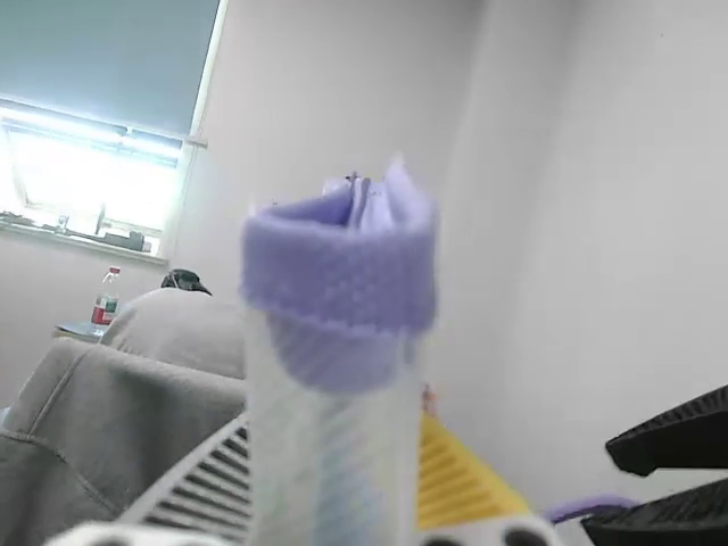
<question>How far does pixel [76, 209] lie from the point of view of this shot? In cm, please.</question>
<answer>259.1 cm.</answer>
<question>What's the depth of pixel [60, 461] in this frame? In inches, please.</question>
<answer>18.7 in.</answer>
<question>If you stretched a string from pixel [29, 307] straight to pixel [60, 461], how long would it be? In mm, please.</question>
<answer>2418 mm.</answer>
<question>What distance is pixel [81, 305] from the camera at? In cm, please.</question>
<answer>253.6 cm.</answer>
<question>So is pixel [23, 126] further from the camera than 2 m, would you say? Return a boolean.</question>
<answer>True</answer>
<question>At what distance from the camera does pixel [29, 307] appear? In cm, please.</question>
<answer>251.7 cm.</answer>
